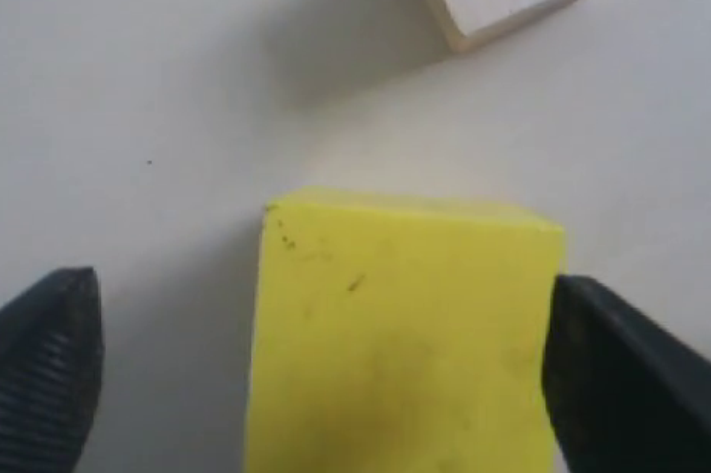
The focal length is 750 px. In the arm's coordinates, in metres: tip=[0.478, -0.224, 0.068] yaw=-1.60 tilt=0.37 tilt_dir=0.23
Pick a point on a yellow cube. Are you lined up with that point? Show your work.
Yellow cube: at (396, 404)
Where the gripper would land: (345, 288)
Error right in the picture ≈ 0.010 m
Error up in the picture ≈ -0.022 m
Picture right, in the arm's axes = (cos(yaw), sin(yaw)) = (cos(-1.60), sin(-1.60)) = (-0.029, -1.000)
Picture up, in the arm's axes = (-sin(yaw), cos(yaw)) = (1.000, -0.029)
Move = error right × picture right + error up × picture up = 0.010 × (-0.029, -1.000) + (-0.022) × (1.000, -0.029) = (-0.022, -0.009) m
New position = tip + move = (0.478, -0.224) + (-0.022, -0.009) = (0.456, -0.233) m
Distance to move = √((-0.022)² + (-0.009)²) = 0.024 m
Lined up (within 0.02 m)? 0.024 ≥ 0.02, so no
